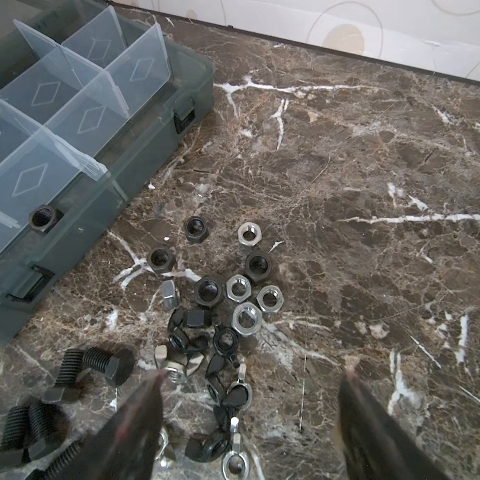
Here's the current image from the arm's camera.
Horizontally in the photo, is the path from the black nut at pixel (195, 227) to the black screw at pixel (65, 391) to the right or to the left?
Left.
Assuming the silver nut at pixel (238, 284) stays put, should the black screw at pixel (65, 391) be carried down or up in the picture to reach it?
Up.
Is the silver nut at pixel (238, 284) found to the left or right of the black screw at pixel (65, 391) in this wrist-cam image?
Right.
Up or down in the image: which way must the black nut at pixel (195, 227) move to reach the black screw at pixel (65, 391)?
Down.
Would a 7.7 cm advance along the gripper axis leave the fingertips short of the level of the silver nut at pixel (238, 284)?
Yes.
